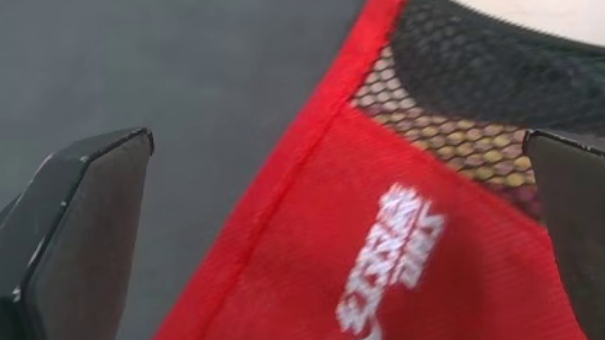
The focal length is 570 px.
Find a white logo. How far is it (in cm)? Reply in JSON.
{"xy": [392, 266], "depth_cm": 12.4}
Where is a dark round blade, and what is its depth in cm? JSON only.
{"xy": [122, 67], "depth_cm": 17.2}
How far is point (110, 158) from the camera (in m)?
0.08
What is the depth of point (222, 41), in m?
0.18
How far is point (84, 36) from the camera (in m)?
0.18
